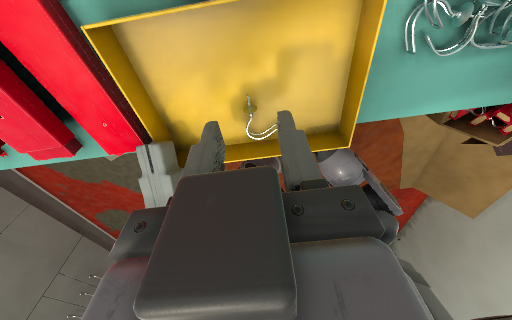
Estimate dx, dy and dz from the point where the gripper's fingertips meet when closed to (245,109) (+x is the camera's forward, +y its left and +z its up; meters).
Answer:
(0.026, 0.005, 0.025)

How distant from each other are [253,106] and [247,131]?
27 millimetres

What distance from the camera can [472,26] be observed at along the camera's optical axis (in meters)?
0.14

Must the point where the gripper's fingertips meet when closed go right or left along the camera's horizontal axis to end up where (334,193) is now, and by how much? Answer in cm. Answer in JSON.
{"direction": "right", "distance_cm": 3.5}

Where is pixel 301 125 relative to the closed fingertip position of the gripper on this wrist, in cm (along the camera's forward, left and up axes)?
(4.9, -5.5, 1.3)

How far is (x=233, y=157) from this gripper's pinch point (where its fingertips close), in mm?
54

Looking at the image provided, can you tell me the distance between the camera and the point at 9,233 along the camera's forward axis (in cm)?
111.0

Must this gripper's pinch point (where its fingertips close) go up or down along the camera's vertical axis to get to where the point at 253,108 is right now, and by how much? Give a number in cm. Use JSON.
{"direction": "up", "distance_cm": 2.5}

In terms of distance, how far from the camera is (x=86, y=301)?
149.1 cm

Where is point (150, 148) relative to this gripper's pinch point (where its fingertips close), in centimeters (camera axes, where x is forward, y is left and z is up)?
(1.0, 8.9, -1.4)

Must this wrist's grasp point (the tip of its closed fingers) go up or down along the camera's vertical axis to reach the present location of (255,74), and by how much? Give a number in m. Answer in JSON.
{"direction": "up", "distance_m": 0.052}

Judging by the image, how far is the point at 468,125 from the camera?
0.56m

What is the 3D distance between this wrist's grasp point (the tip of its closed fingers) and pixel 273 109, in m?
0.05

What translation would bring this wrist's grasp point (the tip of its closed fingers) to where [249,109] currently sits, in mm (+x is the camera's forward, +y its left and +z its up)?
(25, 1, 24)

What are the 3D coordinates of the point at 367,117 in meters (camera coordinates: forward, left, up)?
(0.205, -0.122, 0.046)

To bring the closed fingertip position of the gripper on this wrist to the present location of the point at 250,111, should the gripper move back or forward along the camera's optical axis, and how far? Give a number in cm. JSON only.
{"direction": "forward", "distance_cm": 2.2}

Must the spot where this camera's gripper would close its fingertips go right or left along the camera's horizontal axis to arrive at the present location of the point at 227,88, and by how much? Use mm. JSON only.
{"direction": "left", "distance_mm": 21}

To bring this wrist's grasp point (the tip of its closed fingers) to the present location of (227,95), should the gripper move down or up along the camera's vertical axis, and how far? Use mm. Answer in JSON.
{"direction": "up", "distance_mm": 37}
